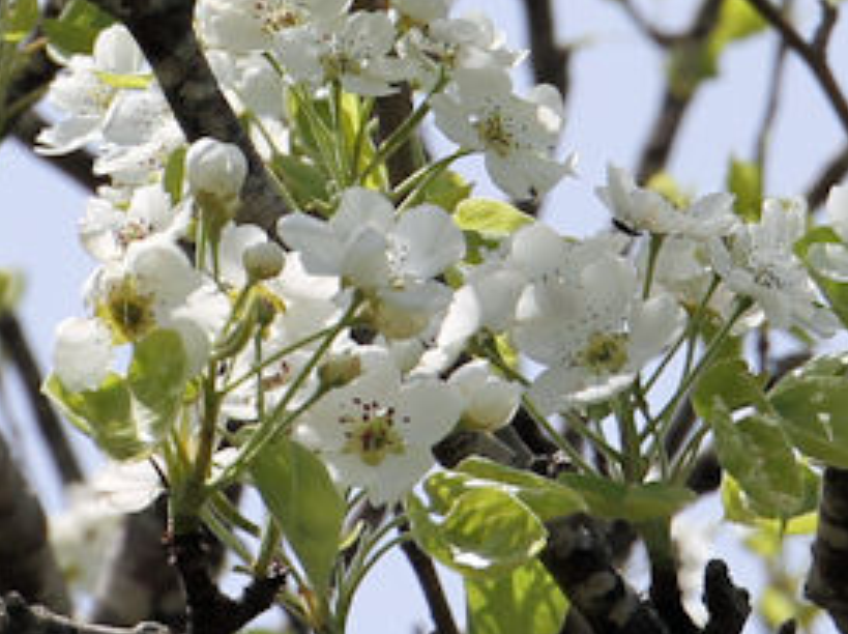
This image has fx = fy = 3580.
Q: How far does the camera sit from the white blossom located at (383, 256)? Roughly is fine.
A: 563 mm
Q: How much does the white blossom located at (383, 256) measure along its longest side? Roughly is fine.
A: 28 mm
